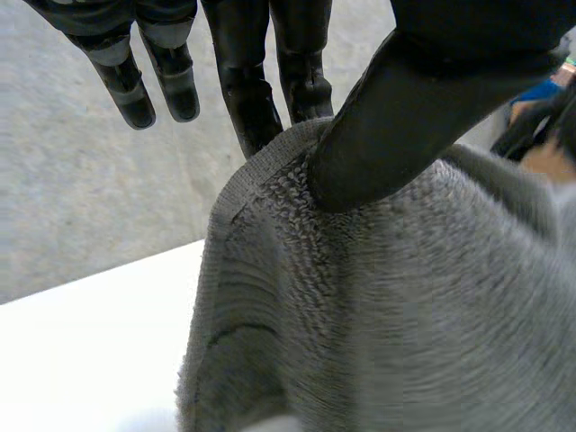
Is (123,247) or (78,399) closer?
(78,399)

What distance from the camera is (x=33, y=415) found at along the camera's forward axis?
0.301 m

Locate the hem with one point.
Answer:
(270, 157)

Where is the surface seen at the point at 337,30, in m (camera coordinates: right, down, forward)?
(0.112, -0.441, 0.819)

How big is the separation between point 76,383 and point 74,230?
1.105 feet

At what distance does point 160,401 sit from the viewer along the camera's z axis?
296mm

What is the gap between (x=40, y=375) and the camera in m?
0.356

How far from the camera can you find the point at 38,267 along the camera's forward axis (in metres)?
0.576

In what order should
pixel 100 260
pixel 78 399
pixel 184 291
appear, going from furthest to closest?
pixel 100 260 > pixel 184 291 > pixel 78 399

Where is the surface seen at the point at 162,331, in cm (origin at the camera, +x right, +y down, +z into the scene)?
(-14.7, 13.1, 40.8)

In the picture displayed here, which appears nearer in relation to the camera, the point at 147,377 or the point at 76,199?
the point at 147,377

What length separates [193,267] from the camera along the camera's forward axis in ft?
1.939

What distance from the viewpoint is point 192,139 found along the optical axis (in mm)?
679

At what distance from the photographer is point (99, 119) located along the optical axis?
0.588 metres

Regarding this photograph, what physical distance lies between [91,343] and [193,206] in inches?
13.62

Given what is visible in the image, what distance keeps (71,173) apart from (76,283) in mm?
185

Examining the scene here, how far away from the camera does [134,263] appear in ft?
2.135

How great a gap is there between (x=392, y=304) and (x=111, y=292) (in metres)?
0.539
